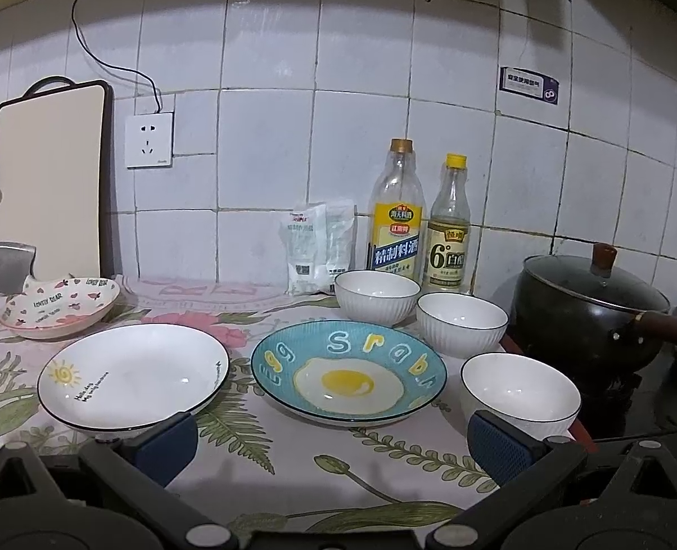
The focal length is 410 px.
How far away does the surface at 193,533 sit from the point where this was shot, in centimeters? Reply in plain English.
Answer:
The surface at 193,533 sits 5.2 cm from the camera.
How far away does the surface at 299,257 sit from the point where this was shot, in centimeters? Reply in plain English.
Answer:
The surface at 299,257 sits 66.1 cm from the camera.
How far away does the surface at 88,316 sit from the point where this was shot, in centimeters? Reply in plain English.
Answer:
The surface at 88,316 sits 48.0 cm from the camera.
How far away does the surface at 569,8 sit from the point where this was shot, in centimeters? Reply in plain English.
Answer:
The surface at 569,8 sits 58.4 cm from the camera.
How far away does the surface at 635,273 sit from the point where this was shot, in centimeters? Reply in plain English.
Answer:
The surface at 635,273 sits 74.2 cm from the camera.
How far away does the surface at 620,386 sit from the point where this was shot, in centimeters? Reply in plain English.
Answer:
The surface at 620,386 sits 49.2 cm from the camera.
